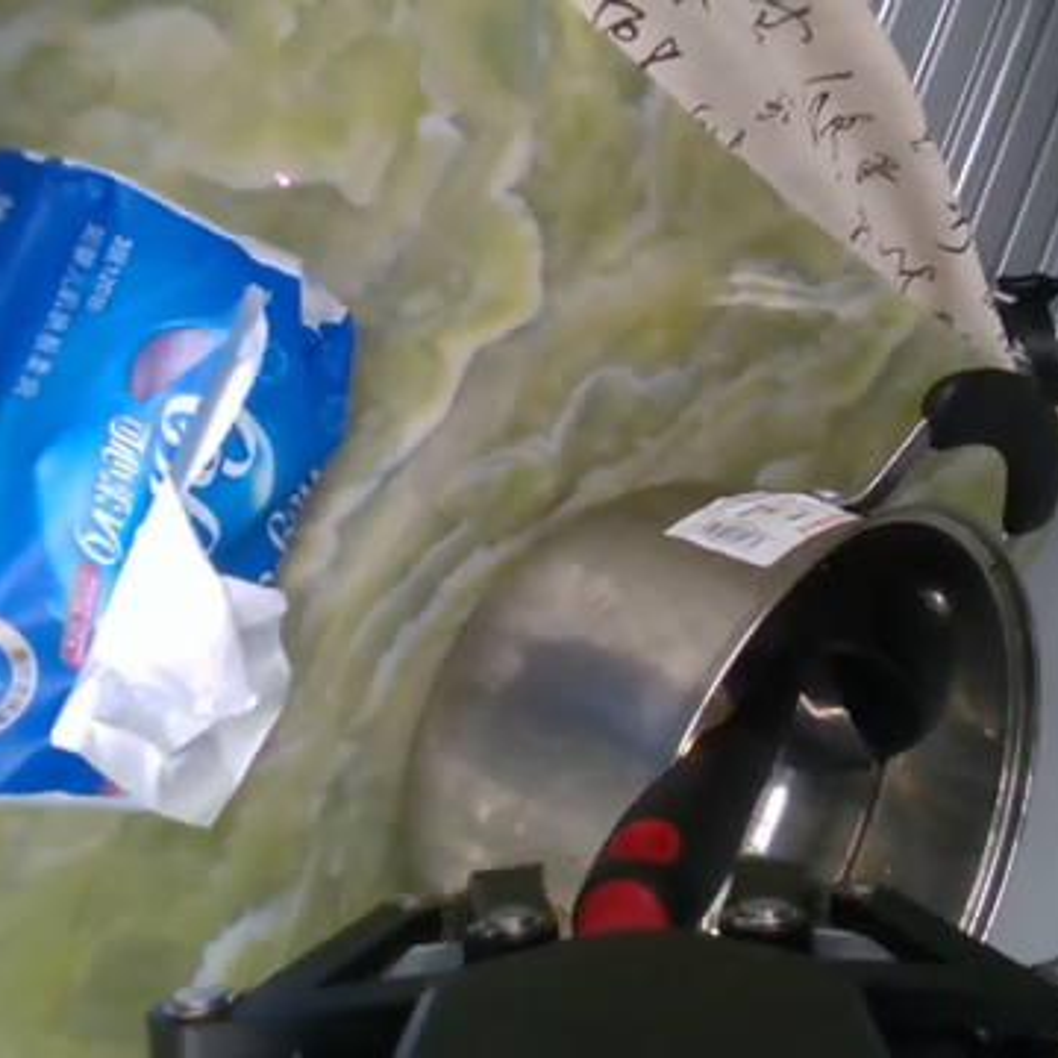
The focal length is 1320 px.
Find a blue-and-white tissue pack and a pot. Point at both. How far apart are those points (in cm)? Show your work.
Blue-and-white tissue pack: at (39, 659), depth ≈ 30.7 cm
Pot: at (686, 574), depth ≈ 39.4 cm
Gap in the image plane ≈ 15.1 cm
Depth gap = 39.4 - 30.7 = 8.7 cm
Total distance = √(gap in the image plane² + depth gap²) = √(15.1² + 8.7²) = 17.4 cm
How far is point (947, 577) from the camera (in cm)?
49.4
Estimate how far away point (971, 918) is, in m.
0.524
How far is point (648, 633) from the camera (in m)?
0.382
